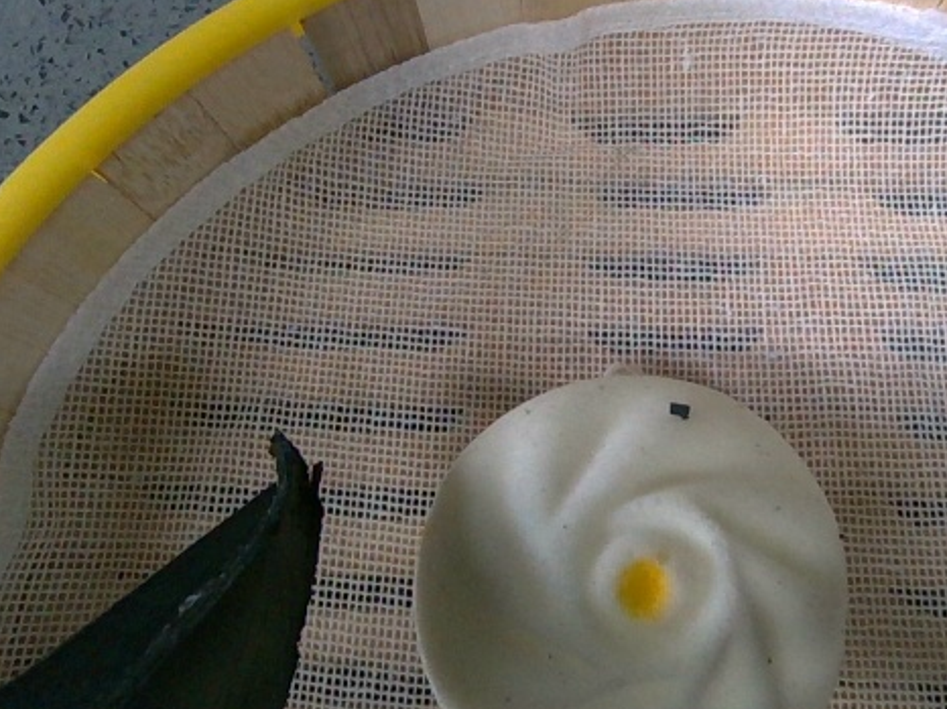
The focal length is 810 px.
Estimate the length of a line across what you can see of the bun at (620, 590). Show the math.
Real size ≈ 5.1 cm
Edge pixels: (417, 590), (846, 590)
Size in pixels = 846 - 417 = 429 px
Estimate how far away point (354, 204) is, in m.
0.135
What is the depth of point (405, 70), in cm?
13.2
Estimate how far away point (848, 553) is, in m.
0.123
